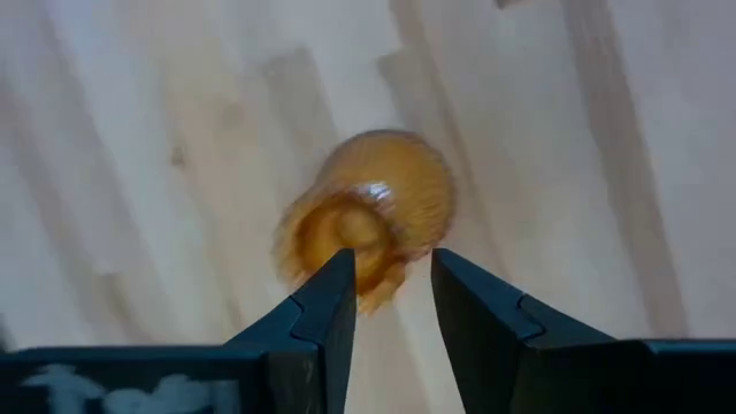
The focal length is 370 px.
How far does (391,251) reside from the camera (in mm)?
156

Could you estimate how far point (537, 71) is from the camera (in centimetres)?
16.6

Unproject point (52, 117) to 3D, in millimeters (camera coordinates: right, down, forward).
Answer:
(-186, -51, 219)

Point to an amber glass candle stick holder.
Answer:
(374, 219)

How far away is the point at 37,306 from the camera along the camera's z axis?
0.248 meters

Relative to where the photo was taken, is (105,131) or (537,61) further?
(105,131)

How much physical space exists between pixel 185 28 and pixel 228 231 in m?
0.110

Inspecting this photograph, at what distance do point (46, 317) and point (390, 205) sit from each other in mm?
256

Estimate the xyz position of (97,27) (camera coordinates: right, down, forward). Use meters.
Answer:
(-0.148, -0.097, 0.202)

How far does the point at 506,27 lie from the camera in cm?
16.5

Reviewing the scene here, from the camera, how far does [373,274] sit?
15.7 centimetres

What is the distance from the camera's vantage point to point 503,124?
0.173 m

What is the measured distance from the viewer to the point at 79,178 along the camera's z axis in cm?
22.3

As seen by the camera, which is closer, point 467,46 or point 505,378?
point 505,378

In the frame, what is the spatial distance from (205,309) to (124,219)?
7.3cm

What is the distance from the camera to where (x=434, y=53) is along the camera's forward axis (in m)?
0.173

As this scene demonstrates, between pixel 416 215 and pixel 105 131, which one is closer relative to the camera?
pixel 416 215

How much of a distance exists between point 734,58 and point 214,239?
25.8 cm
